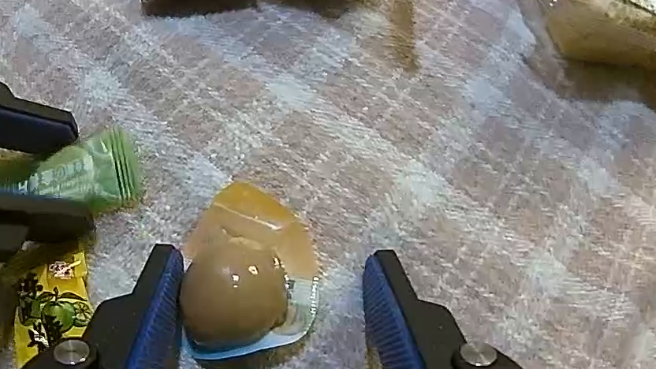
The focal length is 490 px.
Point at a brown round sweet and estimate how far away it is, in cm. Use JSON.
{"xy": [235, 281], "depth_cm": 10.8}
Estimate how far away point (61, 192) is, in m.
0.131
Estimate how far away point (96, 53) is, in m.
0.157
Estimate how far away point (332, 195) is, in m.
0.134
